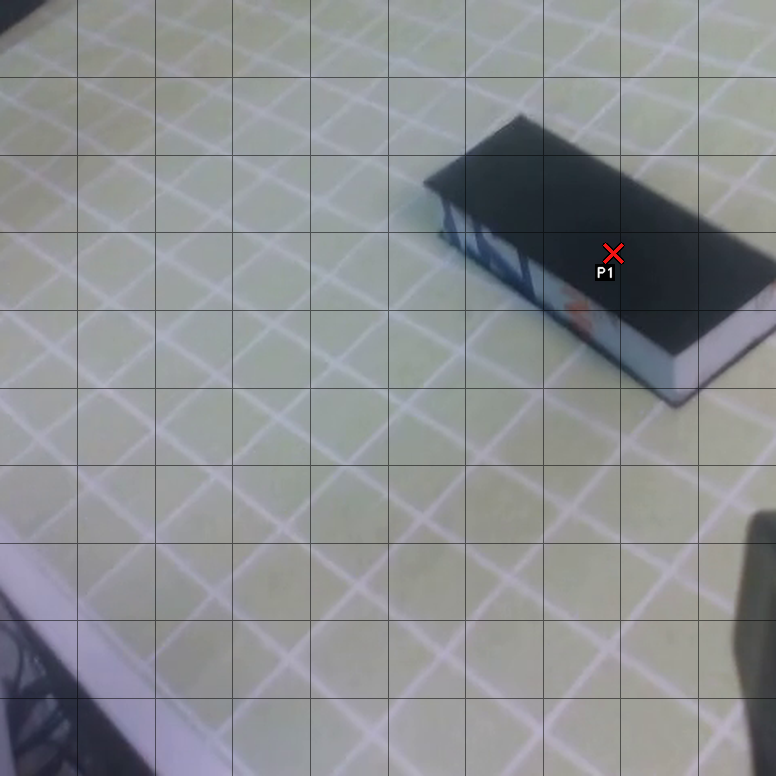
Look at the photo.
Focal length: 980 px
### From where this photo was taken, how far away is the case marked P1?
43.8 centimetres.

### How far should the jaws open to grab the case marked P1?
7.4 centimetres.

